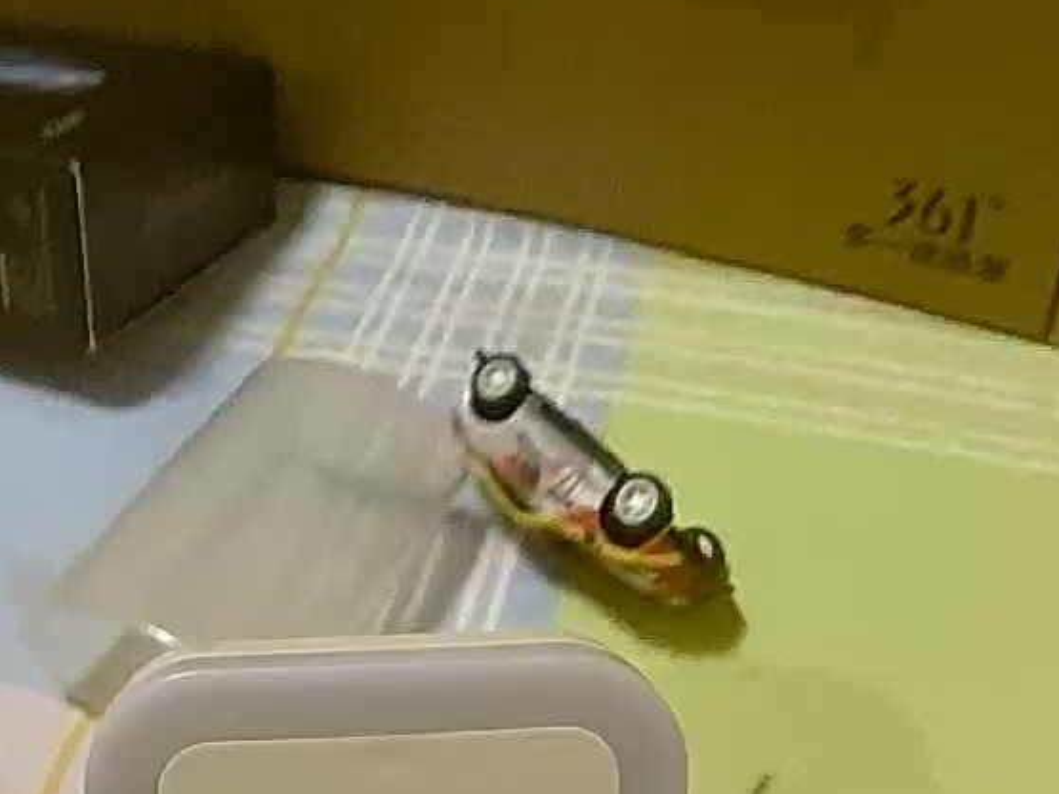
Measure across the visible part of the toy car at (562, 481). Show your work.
Actual span: about 5.7 cm
Edges: (463, 398), (704, 601)
Span in the image = sqrt((704 - 463)^2 + (601 - 398)^2) = 315 px
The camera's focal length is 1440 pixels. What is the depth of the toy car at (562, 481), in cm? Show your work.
Depth = focal length * actual span / span in the image = 1440 * 5.7 / 315 = 26.1 cm
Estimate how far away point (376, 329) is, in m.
0.321
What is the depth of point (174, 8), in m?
0.331
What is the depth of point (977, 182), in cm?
27.4
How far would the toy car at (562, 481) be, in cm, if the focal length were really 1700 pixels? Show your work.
Depth = focal length * actual span / span in the image = 1700 * 5.7 / 315 = 30.8 cm
